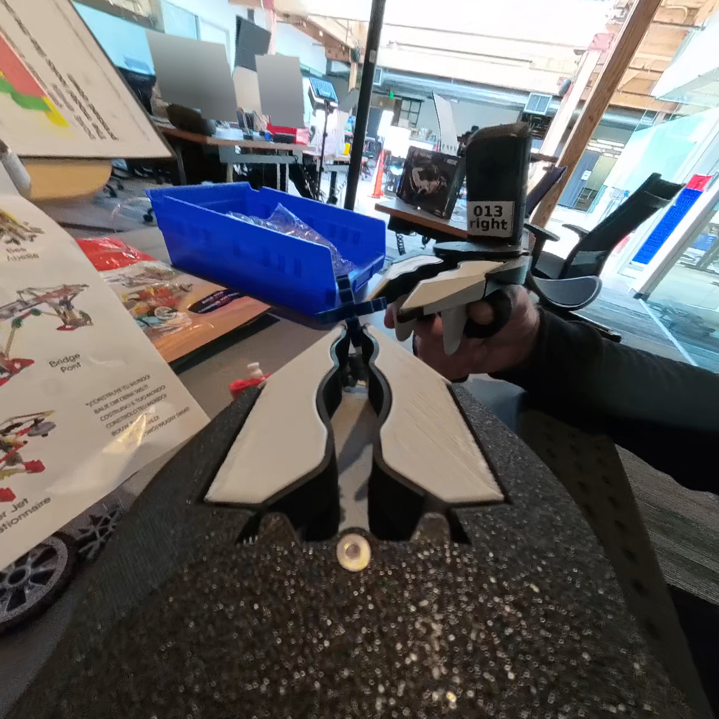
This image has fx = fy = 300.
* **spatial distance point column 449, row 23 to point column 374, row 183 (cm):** 246.1
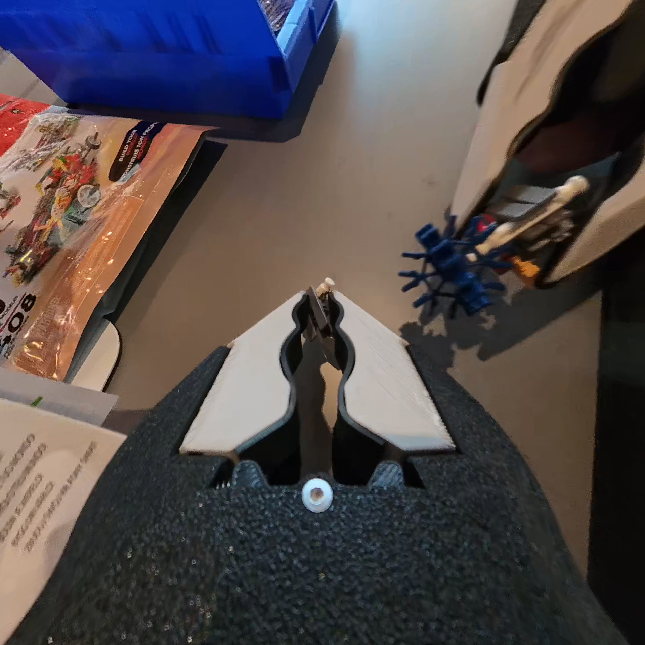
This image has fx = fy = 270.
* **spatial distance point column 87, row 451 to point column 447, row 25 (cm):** 41.4
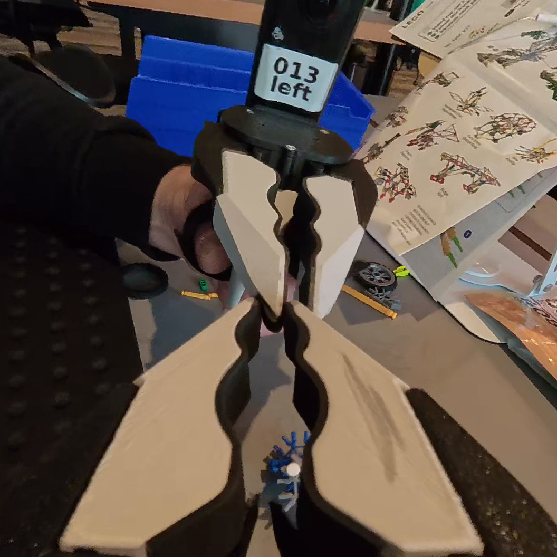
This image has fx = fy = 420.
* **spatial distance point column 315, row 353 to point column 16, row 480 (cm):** 19.2
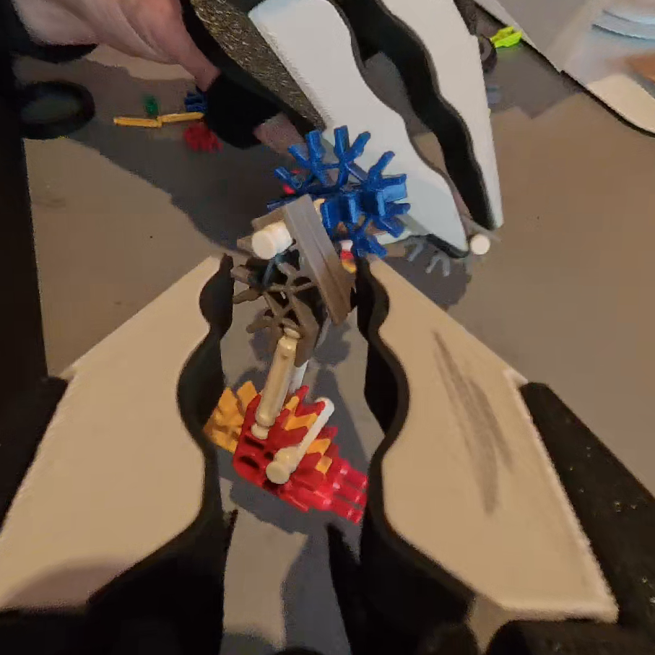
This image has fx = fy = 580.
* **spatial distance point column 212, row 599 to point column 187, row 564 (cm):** 11.2
